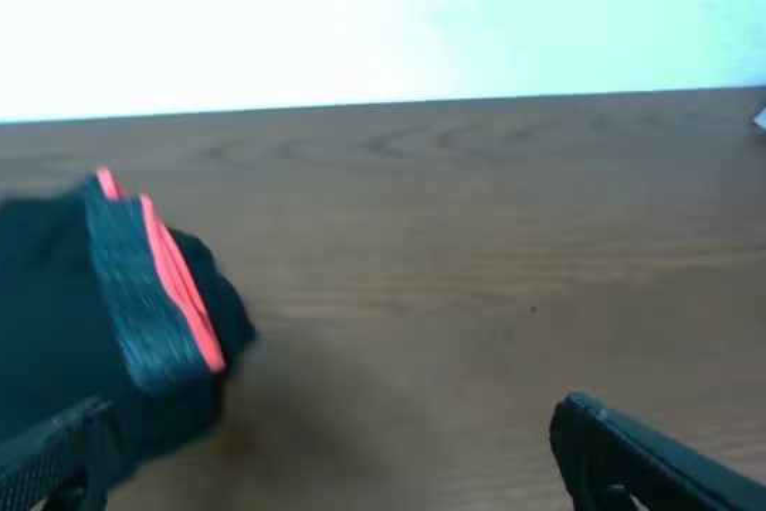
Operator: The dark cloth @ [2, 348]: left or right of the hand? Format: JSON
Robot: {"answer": "left"}
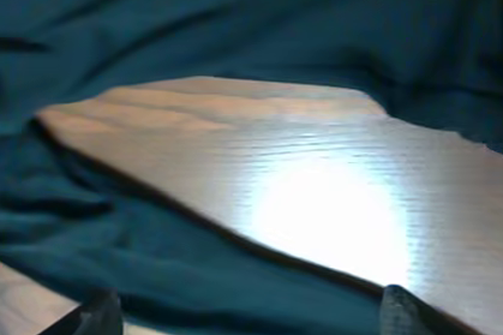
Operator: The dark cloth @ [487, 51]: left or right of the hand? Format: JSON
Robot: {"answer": "right"}
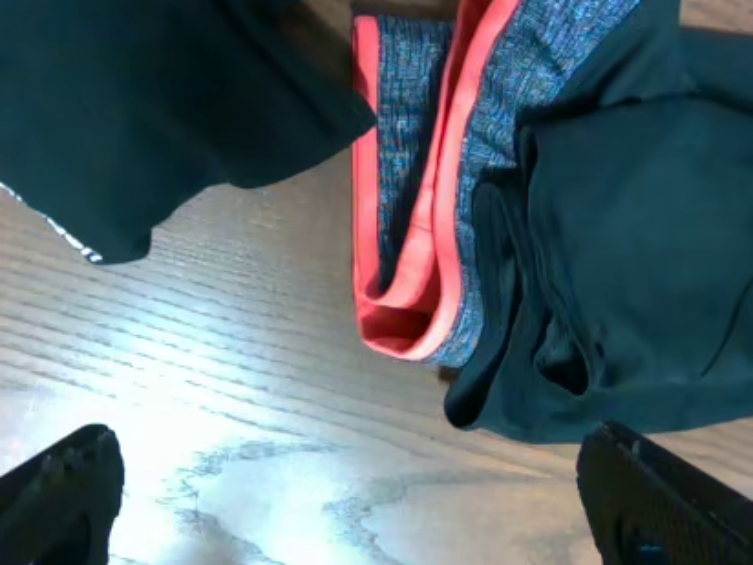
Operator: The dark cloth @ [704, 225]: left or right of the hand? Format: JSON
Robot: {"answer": "right"}
